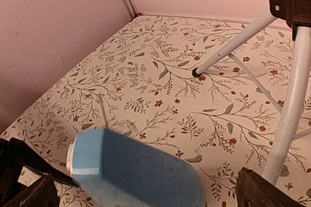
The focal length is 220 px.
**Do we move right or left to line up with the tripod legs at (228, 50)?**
right

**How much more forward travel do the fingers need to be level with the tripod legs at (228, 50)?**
194 mm

